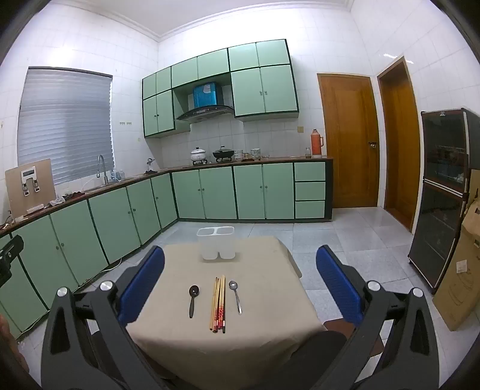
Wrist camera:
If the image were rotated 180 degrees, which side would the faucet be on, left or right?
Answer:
right
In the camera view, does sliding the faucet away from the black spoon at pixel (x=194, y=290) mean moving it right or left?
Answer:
left
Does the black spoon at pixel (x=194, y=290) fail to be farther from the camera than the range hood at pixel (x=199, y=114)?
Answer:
yes
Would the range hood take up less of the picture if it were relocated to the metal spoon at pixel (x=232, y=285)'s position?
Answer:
no
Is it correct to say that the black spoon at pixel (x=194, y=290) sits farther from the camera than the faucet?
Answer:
no
